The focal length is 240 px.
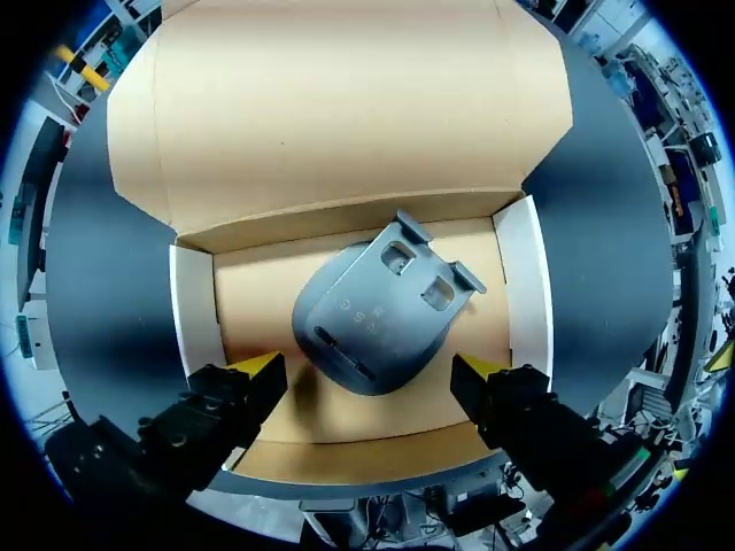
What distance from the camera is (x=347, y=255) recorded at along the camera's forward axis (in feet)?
0.42

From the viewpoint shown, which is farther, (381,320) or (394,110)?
(381,320)

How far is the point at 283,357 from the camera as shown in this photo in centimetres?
10.4

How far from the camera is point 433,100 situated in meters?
0.08

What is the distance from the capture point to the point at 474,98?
3.08 inches

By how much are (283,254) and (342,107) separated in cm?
8.5

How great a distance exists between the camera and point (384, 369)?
111 millimetres

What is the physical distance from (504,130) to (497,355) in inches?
5.07

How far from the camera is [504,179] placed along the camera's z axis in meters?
0.10

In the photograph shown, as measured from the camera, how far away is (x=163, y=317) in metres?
0.13

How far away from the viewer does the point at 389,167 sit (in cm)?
9.3

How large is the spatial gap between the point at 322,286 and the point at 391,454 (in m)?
0.11

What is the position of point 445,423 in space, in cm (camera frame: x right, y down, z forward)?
(4.8, 9.9, 12.8)

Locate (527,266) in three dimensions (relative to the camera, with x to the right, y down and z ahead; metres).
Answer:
(0.083, -0.001, 0.108)

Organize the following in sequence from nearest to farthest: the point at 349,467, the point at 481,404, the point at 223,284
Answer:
1. the point at 481,404
2. the point at 349,467
3. the point at 223,284

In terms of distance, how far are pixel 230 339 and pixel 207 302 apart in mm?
27

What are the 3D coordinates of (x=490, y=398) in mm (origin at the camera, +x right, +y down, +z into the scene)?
(39, 42, 63)

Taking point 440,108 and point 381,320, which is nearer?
point 440,108

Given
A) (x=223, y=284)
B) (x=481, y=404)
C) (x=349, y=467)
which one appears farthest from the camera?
(x=223, y=284)

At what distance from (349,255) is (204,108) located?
10.4 centimetres

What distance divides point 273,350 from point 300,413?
43mm

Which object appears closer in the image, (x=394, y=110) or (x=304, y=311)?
(x=394, y=110)

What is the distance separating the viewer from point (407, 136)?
87 mm
